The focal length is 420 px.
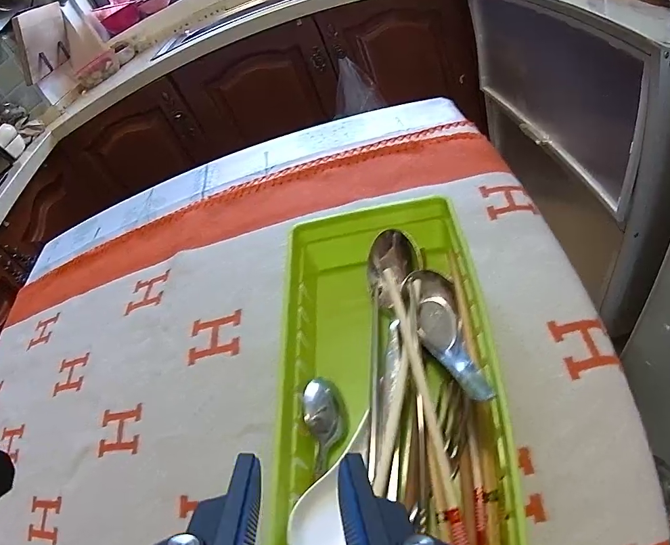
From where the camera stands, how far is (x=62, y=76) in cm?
100.7

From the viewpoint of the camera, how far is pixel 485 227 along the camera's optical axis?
31.6 centimetres

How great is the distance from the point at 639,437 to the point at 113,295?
476 mm

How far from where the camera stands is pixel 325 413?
230mm

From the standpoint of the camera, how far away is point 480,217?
1.066ft

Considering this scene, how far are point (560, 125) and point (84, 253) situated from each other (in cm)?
82.2

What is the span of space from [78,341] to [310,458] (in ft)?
0.989

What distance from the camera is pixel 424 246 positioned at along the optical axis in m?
0.306

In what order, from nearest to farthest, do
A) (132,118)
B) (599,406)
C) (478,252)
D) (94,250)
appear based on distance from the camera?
(599,406)
(478,252)
(94,250)
(132,118)

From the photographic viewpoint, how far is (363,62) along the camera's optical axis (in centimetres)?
93.4

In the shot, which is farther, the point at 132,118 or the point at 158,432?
the point at 132,118

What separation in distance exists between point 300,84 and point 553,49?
0.591 m

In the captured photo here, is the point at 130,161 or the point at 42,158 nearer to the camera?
the point at 42,158

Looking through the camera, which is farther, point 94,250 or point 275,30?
point 275,30

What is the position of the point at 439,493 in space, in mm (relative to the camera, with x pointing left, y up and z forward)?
(-54, -107, 180)

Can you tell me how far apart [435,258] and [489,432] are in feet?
0.473

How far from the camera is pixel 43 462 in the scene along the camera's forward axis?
275 millimetres

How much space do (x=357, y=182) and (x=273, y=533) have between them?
1.049 ft

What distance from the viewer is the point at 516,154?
93.1 cm

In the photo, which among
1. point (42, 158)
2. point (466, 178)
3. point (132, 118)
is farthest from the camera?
point (132, 118)

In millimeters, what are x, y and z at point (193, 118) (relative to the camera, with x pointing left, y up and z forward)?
(338, 400, 952)

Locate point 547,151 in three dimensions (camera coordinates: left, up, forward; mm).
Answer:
(-420, 258, 726)

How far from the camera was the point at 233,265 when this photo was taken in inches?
14.42
